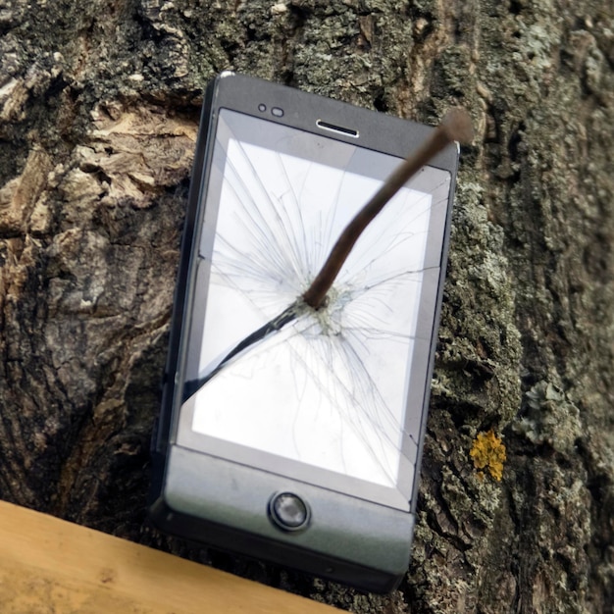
The width across the white screen at 318,350 works out to 5.0 cm.
The estimated length of the smartphone at 307,374 is 10.8 cm.
The smartphone at 307,374 is roughly 6.0 cm across.
Measured along its longest side, the yellow lichen patch at 488,454 is about 1.2 cm.
Edge to edge, the yellow lichen patch at 488,454 spans 0.8 cm.
Between the white screen at 318,350 and the smartphone at 307,374, the distance is 0.7 cm.
The length of the white screen at 318,350 is about 7.3 cm.
